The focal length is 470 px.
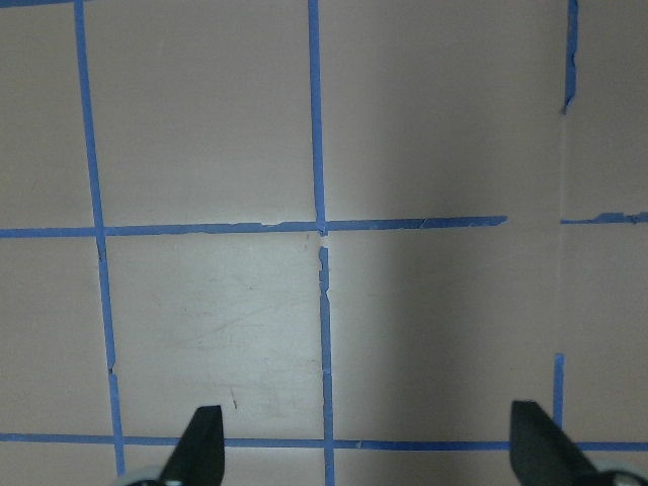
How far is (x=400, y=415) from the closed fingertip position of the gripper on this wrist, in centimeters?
37.5

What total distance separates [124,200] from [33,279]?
140 millimetres

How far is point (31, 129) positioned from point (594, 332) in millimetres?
624

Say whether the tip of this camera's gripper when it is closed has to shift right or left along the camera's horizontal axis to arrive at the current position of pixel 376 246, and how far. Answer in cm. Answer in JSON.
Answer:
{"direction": "right", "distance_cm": 3.9}

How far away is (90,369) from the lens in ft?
1.73

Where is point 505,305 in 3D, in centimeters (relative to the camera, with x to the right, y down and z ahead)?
(18.4, 6.2, 48.3)

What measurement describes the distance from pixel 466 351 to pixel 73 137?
47.1 cm

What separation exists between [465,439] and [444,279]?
177 mm

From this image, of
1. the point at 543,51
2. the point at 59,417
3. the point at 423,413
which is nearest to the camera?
the point at 543,51

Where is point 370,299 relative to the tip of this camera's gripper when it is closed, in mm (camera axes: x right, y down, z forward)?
(33, 0, 333)

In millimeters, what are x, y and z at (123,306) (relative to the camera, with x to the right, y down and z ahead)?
(-224, 67, 516)

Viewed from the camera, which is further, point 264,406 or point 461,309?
point 264,406

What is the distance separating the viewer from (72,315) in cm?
52.2

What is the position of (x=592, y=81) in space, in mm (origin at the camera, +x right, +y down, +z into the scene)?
(255, -157, 448)

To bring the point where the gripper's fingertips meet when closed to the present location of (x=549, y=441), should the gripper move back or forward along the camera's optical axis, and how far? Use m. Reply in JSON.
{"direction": "back", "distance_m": 0.041}

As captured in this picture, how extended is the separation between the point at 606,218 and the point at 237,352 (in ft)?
1.33

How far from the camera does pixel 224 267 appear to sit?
0.50 m

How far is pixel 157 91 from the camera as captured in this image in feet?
1.58

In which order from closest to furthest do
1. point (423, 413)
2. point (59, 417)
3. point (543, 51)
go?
point (543, 51), point (423, 413), point (59, 417)

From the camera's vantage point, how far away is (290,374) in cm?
51.1

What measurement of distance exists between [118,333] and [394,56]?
41.4 centimetres

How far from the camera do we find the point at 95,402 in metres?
0.53

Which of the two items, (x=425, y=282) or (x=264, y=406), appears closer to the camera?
(x=425, y=282)

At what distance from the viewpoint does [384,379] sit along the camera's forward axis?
1.650ft

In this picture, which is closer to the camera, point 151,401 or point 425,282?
point 425,282

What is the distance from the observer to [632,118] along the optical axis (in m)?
0.45

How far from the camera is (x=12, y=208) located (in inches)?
20.09
